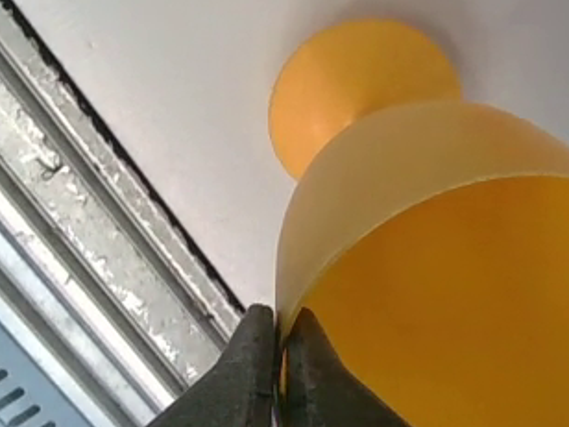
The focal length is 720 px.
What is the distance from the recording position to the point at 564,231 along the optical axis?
173 millimetres

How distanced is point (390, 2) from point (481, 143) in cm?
17.2

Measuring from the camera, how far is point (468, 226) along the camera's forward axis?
0.632 ft

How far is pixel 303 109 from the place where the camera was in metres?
0.287

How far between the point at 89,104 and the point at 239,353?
210 mm

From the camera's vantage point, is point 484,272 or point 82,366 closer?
point 484,272

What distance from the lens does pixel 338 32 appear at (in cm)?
28.6

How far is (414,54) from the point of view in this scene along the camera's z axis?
28.6 centimetres

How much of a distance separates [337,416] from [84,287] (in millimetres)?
247

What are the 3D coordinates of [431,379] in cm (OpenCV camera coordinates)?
(3.6, 4.1, 17.7)

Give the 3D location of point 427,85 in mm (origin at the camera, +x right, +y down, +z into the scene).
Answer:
(57, -50, 287)

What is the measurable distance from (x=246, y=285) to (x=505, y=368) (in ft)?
0.538

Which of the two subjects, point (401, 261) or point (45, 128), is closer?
point (401, 261)

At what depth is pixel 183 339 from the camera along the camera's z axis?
32.7cm

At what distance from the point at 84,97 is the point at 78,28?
0.027 meters

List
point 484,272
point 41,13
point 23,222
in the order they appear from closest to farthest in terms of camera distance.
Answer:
point 484,272 → point 41,13 → point 23,222

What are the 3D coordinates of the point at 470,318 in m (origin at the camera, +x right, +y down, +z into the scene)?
(0.048, 0.027, 0.185)

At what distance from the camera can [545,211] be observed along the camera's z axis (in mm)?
178

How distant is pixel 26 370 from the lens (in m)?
0.326

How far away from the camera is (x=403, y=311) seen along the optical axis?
189mm

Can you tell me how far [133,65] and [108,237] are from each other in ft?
0.243

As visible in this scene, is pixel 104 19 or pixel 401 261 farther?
pixel 104 19

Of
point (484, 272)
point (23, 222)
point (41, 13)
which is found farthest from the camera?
point (23, 222)
